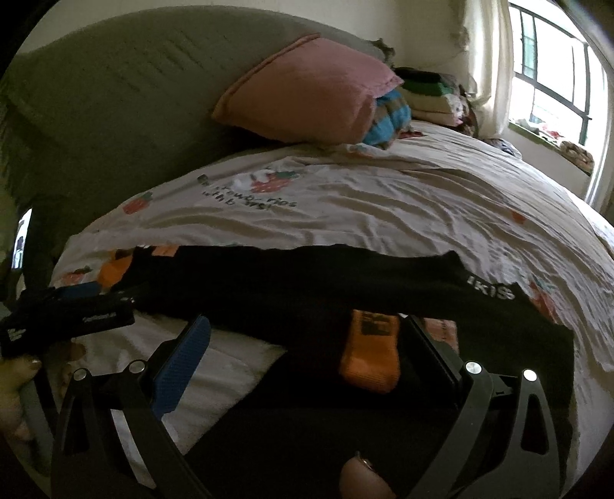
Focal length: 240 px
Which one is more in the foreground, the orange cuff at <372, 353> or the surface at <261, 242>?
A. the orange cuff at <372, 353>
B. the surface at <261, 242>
A. the orange cuff at <372, 353>

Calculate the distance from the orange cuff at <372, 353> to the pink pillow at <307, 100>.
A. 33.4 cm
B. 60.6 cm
B. 60.6 cm

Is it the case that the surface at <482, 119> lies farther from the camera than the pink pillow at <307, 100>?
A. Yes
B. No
A. Yes

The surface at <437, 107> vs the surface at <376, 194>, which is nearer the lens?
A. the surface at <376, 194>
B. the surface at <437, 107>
A. the surface at <376, 194>

